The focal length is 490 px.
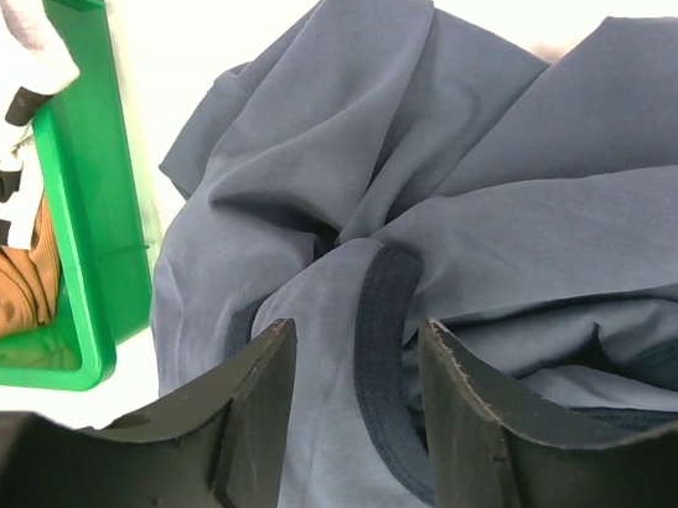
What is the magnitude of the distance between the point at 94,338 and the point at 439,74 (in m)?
0.192

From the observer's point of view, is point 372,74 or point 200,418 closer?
point 200,418

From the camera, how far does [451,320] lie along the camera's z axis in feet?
0.635

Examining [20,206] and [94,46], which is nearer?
[94,46]

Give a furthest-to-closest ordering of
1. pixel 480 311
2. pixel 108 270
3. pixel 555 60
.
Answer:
1. pixel 108 270
2. pixel 555 60
3. pixel 480 311

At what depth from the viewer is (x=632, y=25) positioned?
0.169 m

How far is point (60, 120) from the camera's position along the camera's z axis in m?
0.215

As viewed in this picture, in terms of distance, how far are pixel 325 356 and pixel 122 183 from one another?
0.171m

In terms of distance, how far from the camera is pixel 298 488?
6.74 inches

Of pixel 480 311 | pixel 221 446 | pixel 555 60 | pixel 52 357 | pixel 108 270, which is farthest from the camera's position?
pixel 52 357

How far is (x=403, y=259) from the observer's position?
0.162 metres

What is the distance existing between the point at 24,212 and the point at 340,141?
0.707ft

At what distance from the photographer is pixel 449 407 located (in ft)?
0.322

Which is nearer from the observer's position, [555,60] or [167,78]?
[555,60]

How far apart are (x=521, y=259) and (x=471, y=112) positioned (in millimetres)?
68

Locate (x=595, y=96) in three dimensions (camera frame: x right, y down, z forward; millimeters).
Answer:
(94, -58, 175)

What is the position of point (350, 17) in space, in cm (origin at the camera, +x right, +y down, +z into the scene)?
(0.4, -8.7, 18.1)

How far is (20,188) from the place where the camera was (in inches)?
11.07

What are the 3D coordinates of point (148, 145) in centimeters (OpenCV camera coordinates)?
(-10.5, -5.9, 27.0)

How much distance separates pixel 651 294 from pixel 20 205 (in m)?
0.318

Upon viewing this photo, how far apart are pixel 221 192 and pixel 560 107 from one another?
0.422 feet

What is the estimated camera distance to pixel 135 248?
26.7cm

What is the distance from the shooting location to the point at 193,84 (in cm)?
25.4
